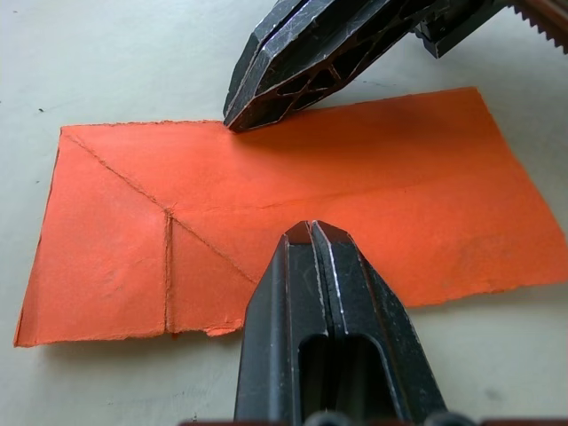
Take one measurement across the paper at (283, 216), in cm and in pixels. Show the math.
Real size ≈ 14.9 cm
Opposite edges: (41, 240), (537, 193)
Apparent size = √((537 - 41)² + (240 - 193)²) = 498 px
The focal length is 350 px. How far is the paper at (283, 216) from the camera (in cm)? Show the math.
Depth = focal length · real size / apparent size = 350 · 14.9 / 498 = 10.5 cm
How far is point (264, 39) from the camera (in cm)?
10.4
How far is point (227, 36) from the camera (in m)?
0.149
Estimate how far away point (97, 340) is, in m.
0.083
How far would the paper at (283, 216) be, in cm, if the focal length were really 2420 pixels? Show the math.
Depth = focal length · real size / apparent size = 2420 · 14.9 / 498 = 72.4 cm
